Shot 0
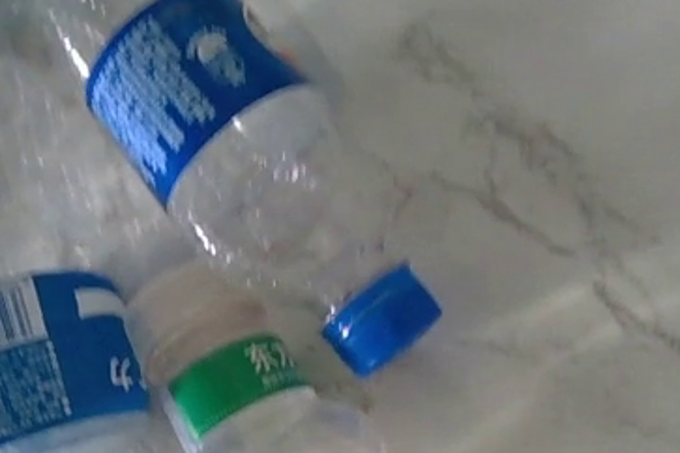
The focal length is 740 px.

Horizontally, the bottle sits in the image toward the left.
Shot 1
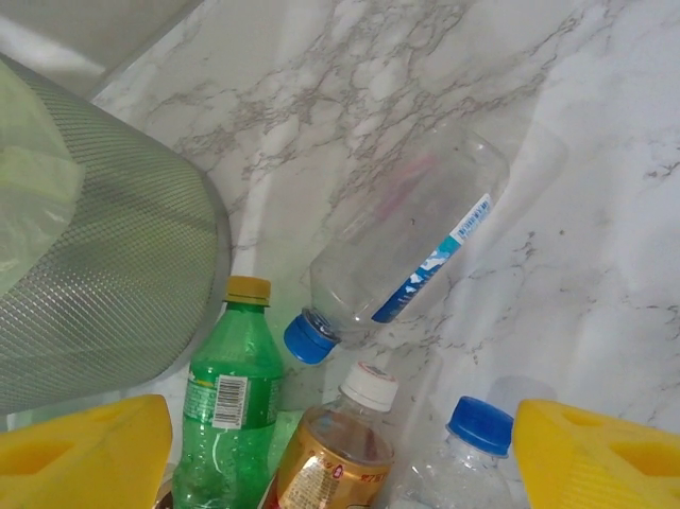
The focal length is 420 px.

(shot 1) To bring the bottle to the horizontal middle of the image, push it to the right.
